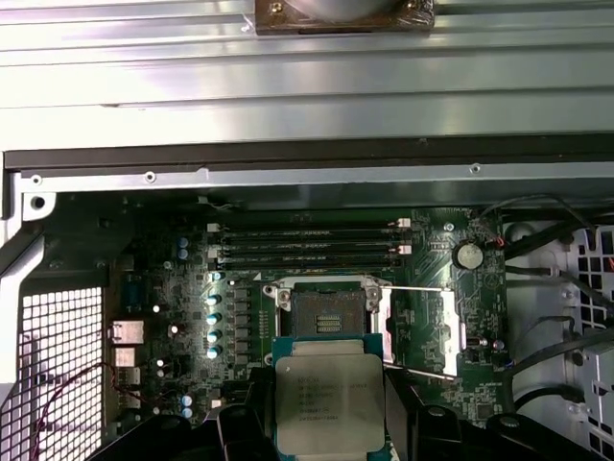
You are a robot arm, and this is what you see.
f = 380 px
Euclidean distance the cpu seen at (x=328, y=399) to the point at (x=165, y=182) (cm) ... 11.2
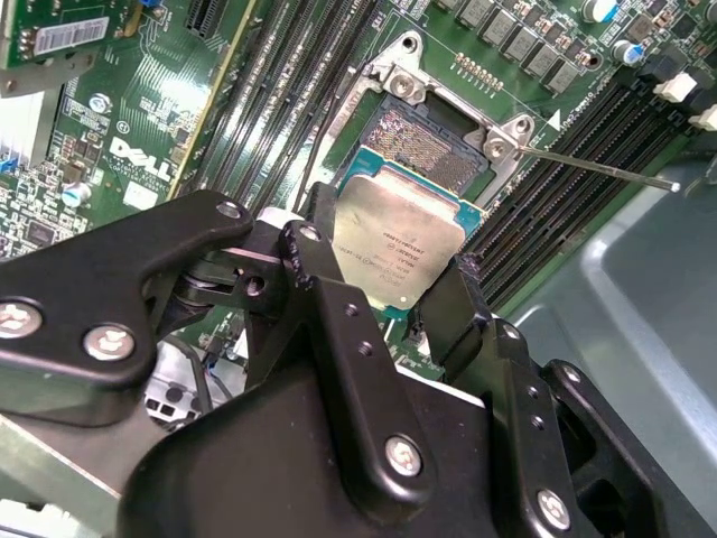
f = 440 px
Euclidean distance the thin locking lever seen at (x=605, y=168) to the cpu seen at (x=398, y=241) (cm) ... 6.7
